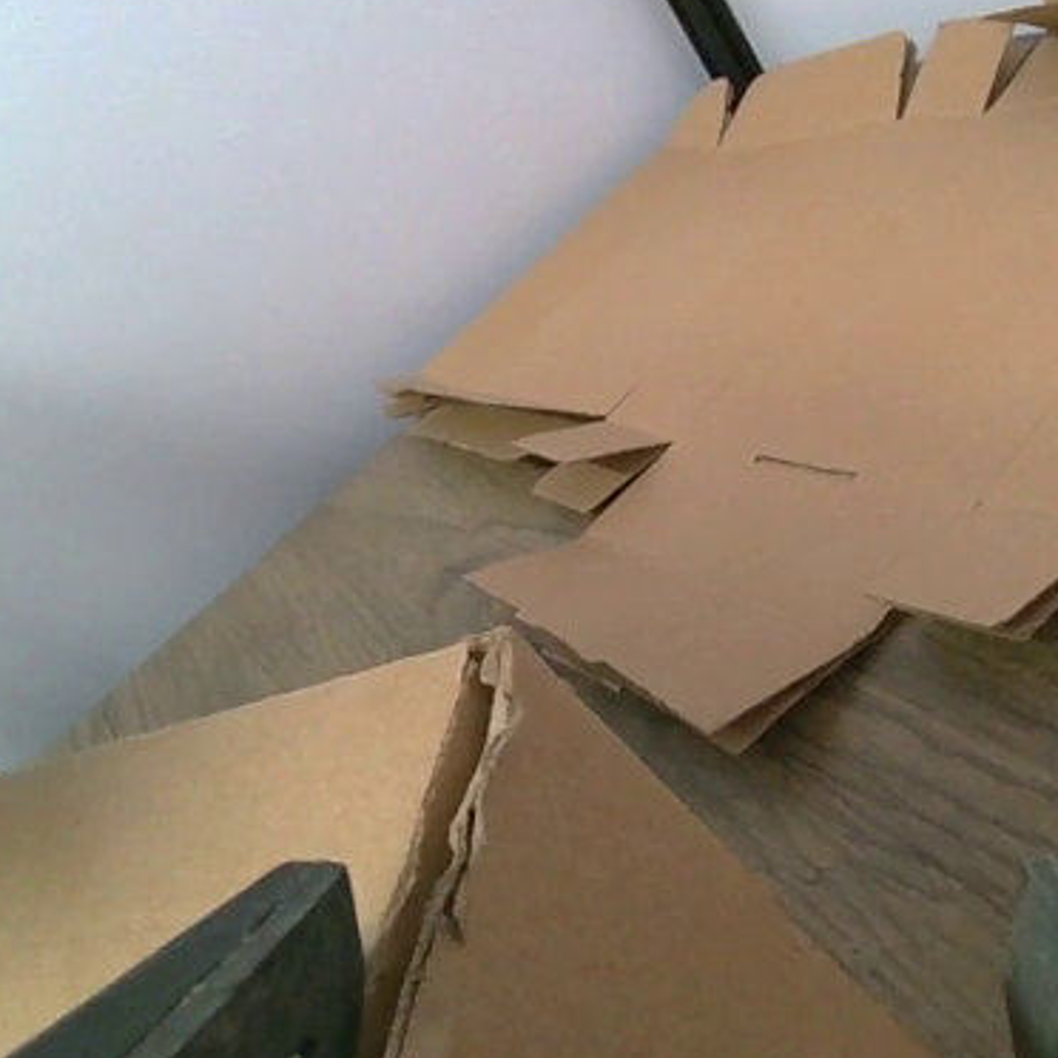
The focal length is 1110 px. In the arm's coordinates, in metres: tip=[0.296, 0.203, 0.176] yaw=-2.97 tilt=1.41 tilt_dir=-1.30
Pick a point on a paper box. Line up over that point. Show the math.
Paper box: pixel (604, 1028)
Spot straight below the gripper: below the picture
Error right in the picture ≈ -0.017 m
Error up in the picture ≈ 0.003 m
Picture right, in the arm's axes = (cos(yaw), sin(yaw)) = (cos(-2.97), sin(-2.97)) = (-0.985, -0.171)
Picture up, in the arm's axes = (-sin(yaw), cos(yaw)) = (0.171, -0.985)
Move = error right × picture right + error up × picture up = -0.017 × (-0.985, -0.171) + 0.003 × (0.171, -0.985) = (0.017, 0.000) m
Target = tip + move = (0.296, 0.203) + (0.017, 0.000) = (0.313, 0.203) m
Distance to move = √(0.017² + 0.000²) = 0.017 m
Lined up before the move (within 0.02 m)? 0.017 < 0.02, so yes
